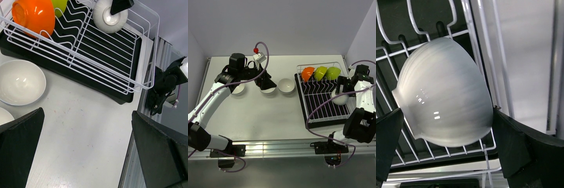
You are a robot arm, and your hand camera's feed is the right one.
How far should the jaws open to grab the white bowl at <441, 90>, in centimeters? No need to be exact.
~8 cm
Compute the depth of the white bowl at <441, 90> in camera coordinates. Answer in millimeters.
~124 mm
